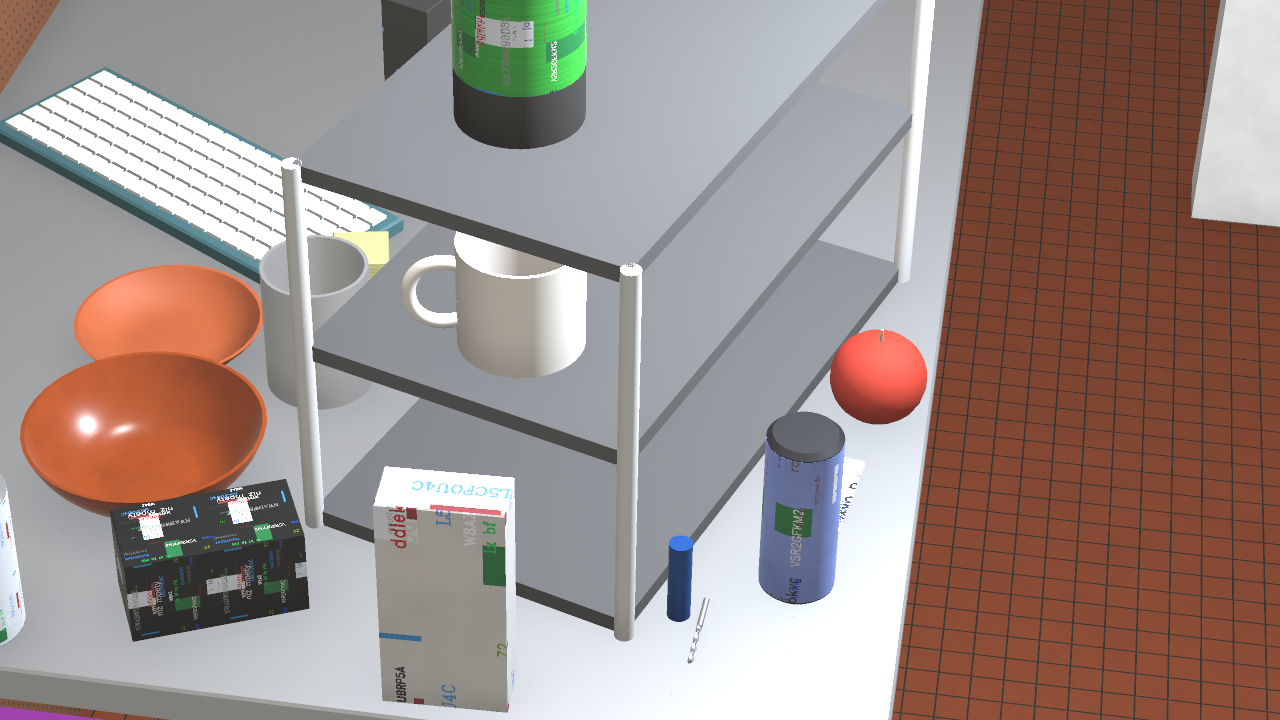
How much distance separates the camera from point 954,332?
3.482 m

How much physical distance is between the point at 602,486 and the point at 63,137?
2.102 feet

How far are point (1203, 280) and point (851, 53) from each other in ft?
3.716

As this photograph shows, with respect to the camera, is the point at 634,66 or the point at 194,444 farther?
the point at 194,444

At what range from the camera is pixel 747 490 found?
208.9 centimetres

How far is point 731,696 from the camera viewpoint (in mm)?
1917

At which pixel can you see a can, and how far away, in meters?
[801, 507], 1.934 meters

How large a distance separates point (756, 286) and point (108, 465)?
0.490 metres

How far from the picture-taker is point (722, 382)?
7.122ft

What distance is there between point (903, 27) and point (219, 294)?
28.51 inches

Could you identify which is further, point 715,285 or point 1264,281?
point 1264,281

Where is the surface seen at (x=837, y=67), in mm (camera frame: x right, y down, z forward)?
(175, -260, 2562)

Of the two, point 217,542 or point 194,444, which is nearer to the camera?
point 217,542

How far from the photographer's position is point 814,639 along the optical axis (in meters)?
1.963

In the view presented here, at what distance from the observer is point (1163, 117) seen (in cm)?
388.0

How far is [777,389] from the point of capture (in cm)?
216.5

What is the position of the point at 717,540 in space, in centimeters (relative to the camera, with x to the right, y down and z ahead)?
(5.5, 12.8, 204.4)

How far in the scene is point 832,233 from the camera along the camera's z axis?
7.722 ft
